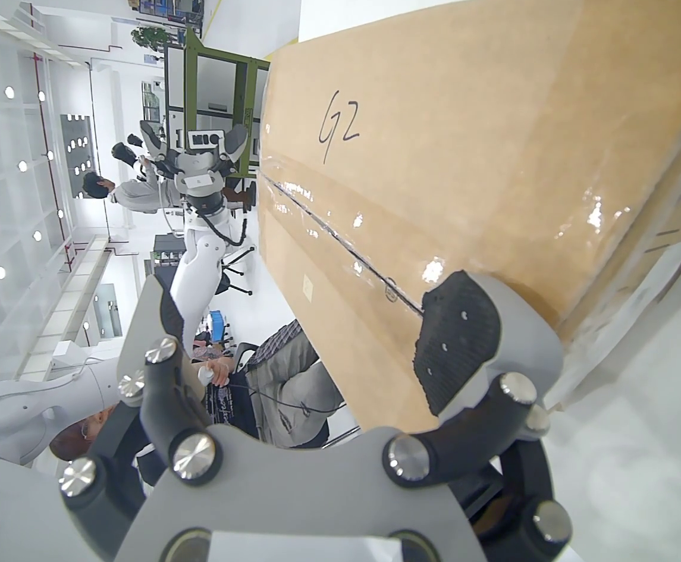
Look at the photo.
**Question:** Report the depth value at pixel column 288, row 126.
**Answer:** The depth is 9 in.

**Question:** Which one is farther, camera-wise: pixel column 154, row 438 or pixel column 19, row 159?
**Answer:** Pixel column 19, row 159.

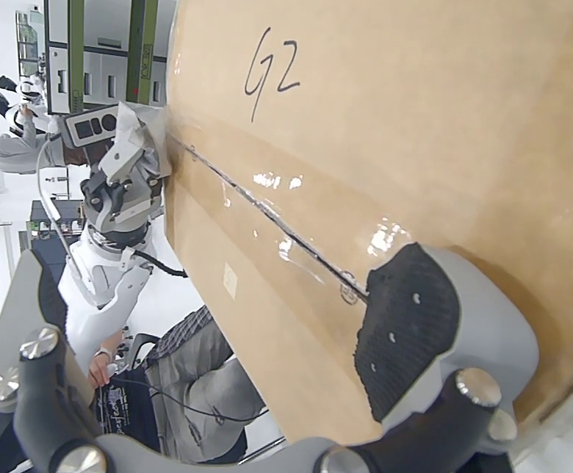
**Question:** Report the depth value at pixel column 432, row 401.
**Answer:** The depth is 3 in.

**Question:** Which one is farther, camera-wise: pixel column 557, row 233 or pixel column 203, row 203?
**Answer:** Pixel column 203, row 203.

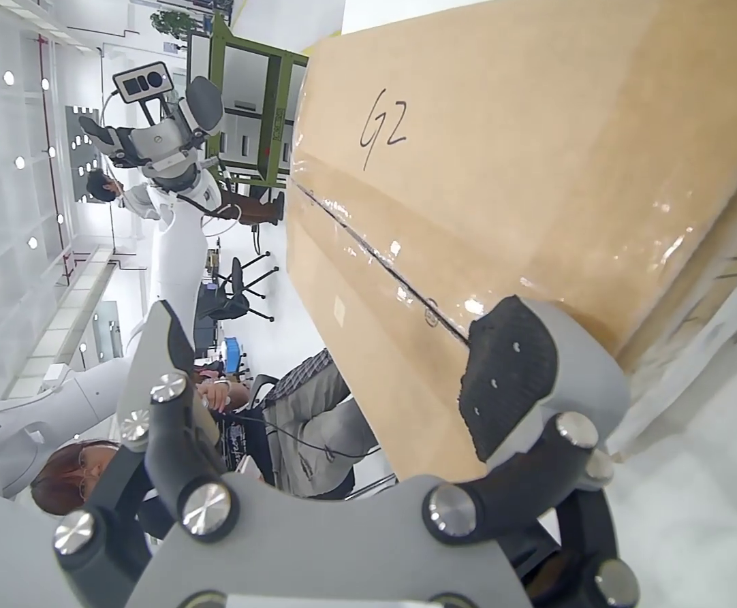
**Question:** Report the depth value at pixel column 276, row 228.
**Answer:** The depth is 124 in.

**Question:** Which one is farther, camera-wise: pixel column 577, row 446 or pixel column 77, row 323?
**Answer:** Pixel column 77, row 323.

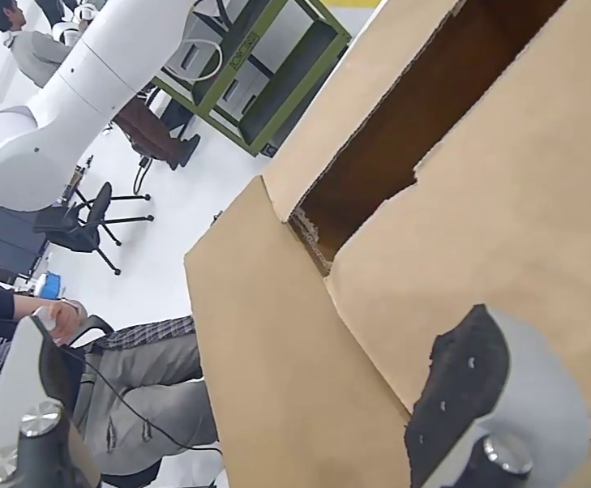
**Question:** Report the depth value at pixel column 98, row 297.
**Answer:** The depth is 125 in.

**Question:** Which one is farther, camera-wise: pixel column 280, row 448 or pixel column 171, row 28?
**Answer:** Pixel column 171, row 28.

